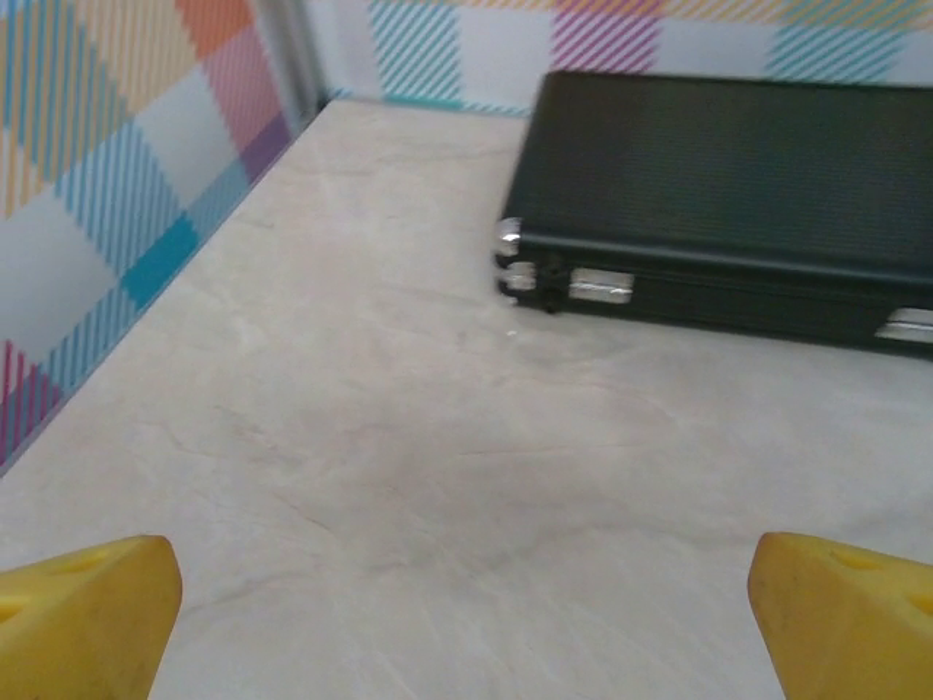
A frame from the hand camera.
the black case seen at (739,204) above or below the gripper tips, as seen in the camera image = above
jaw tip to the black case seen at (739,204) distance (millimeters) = 306
